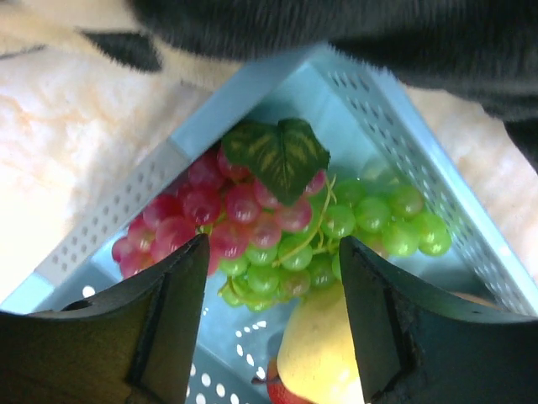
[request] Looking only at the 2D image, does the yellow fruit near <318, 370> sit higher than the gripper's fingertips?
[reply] No.
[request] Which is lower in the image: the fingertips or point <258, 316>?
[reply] Point <258, 316>.
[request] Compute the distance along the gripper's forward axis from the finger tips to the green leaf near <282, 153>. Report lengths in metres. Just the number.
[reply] 0.030
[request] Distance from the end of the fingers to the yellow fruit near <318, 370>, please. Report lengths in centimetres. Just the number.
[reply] 7.4
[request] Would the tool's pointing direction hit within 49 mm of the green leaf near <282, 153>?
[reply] Yes.
